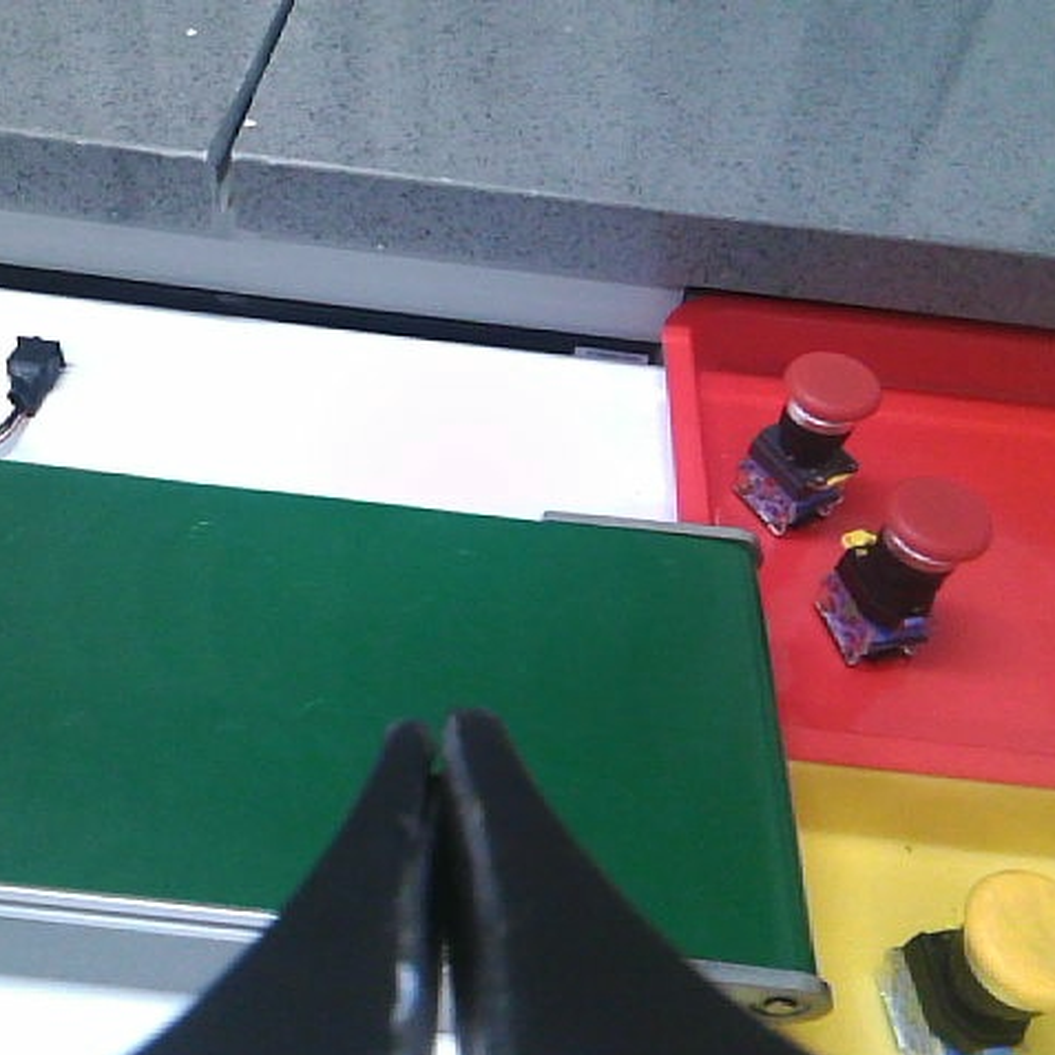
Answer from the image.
Q: From where this photo was taken, how far away is the small black connector at (x=36, y=359)? Give it in millimetres. Reply in plain English.
A: Roughly 507 millimetres from the viewpoint.
Q: In this image, is the red button at (x=832, y=388) narrower than 23 millimetres? Write 1 for yes and 0 for no.
A: 0
Q: Work out which of the yellow button at (x=1036, y=941) and the red tray at (x=1025, y=686) is closer to the camera. Reply in plain English.
A: Pretty sure it's the yellow button.
